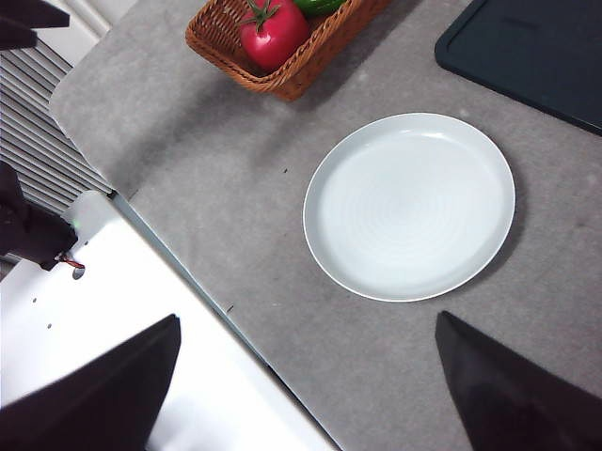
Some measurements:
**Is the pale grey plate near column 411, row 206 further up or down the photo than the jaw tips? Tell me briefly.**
The pale grey plate near column 411, row 206 is further up in the photo.

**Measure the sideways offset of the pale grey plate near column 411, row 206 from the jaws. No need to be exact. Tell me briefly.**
Probably 9 centimetres to the right.

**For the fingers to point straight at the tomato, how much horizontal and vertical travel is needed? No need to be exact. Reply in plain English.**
Needs 4 centimetres to the left and 10 centimetres up to point at the tomato.

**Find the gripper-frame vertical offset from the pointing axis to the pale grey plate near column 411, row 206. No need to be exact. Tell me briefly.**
Go 5 centimetres down.

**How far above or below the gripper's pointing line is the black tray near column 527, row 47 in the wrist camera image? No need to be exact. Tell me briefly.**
Should be 8 centimetres up.

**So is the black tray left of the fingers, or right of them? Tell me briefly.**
That's right.

